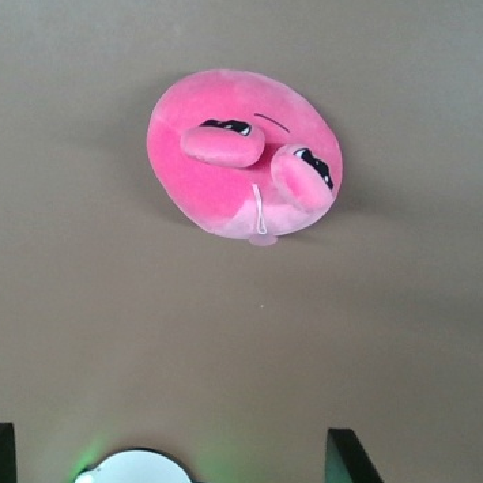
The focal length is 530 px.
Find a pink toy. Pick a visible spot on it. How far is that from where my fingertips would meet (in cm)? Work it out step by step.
Where the fingertips would meet: pixel (170, 460), depth ≈ 16.4 cm
Pink toy: pixel (244, 154), depth ≈ 38.0 cm
Forward = object depth − fingertip depth = 38.0 − 16.4 = 21.6 cm
Right of the fingertips ≈ 3.9 cm
Down from the fingertips ≈ -13.9 cm
Straight-line distance = √(forward² + right² + down²) = √(21.6² + 3.9² + (-13.9)²) = 26.0 cm
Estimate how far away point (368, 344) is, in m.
0.609
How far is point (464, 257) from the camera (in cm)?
56.6
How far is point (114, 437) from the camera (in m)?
0.685
